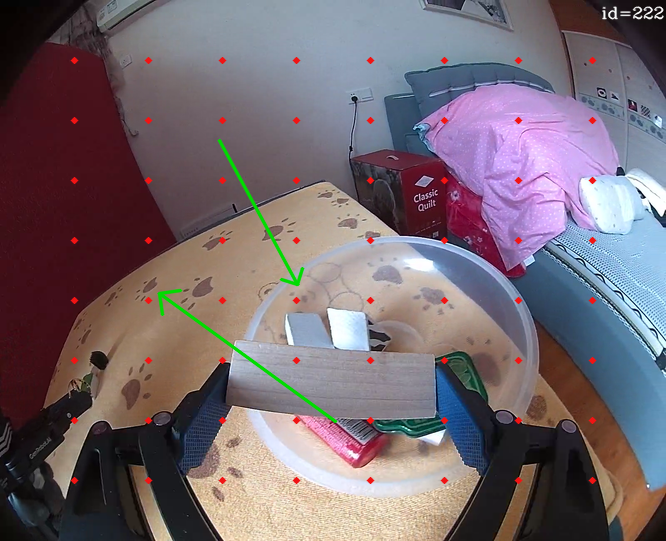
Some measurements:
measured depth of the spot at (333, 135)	1354 mm.
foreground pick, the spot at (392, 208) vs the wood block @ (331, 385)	The wood block @ (331, 385).
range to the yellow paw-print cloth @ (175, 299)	330 mm.
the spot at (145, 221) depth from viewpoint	1063 mm.
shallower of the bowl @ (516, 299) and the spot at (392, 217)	The bowl @ (516, 299).
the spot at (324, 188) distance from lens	499 mm.
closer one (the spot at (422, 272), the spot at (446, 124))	The spot at (422, 272).
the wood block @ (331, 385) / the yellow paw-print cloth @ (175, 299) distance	331 mm.
